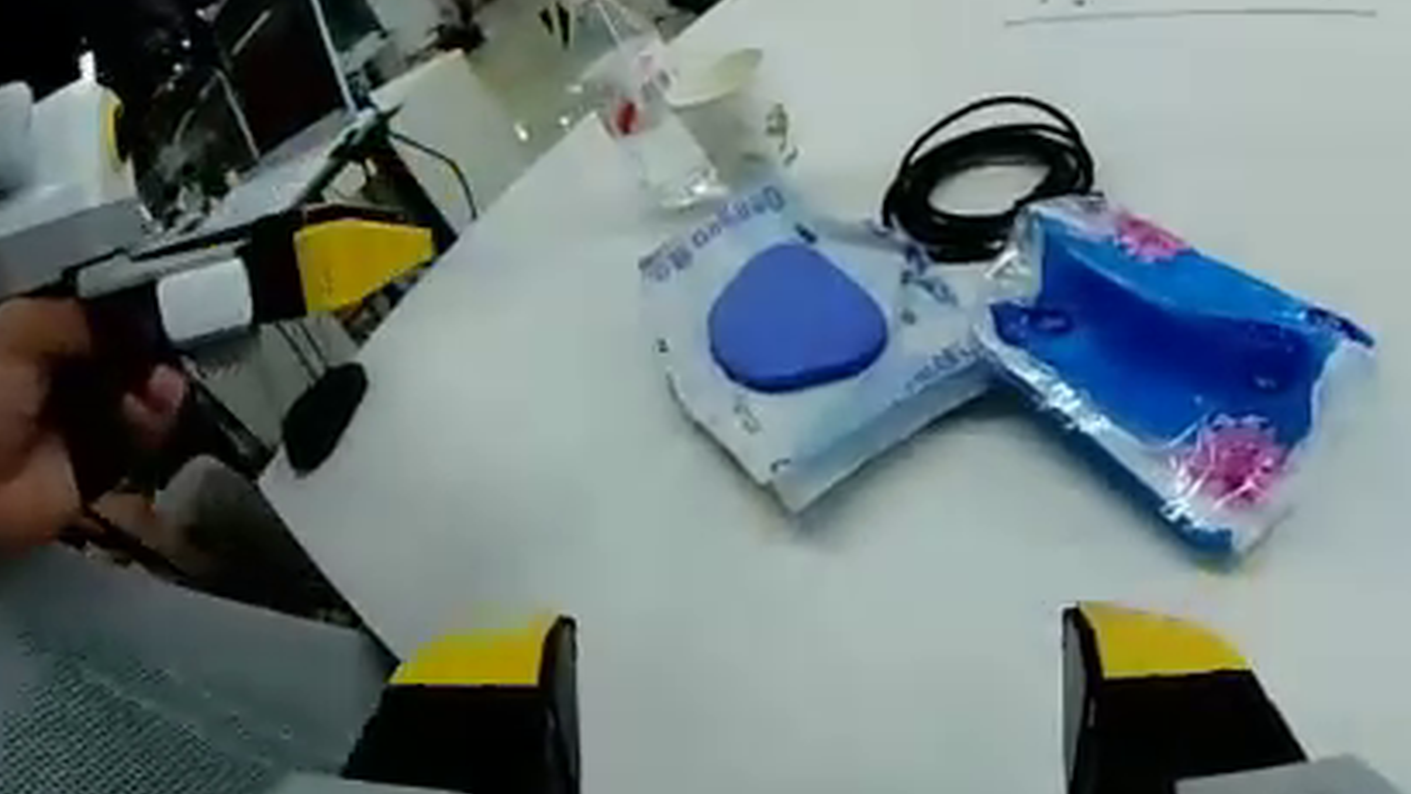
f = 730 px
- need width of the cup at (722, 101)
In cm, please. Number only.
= 5
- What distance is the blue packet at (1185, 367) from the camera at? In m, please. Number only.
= 0.22
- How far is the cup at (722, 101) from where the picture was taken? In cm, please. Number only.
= 40
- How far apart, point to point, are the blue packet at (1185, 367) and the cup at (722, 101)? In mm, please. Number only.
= 288
